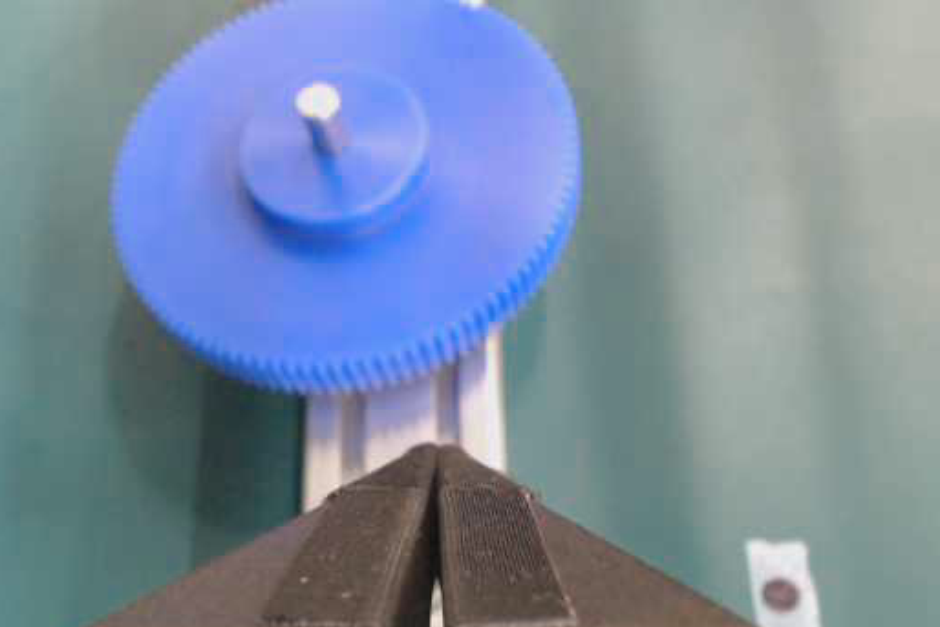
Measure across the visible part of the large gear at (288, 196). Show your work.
Physical size ≈ 15.7 cm
Edge pixels: (112, 196), (576, 196)
Apparent size = 576 − 112 = 464 px
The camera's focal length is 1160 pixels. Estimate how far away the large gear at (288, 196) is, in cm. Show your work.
Depth = focal length × physical size / apparent size = 1160 × 15.7 / 464 = 39.2 cm
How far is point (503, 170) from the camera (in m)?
0.37
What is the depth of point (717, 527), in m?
0.37
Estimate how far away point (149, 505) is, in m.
0.41
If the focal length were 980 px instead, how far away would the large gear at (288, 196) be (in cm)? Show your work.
Depth = focal length × physical size / apparent size = 980 × 15.7 / 464 = 33.2 cm
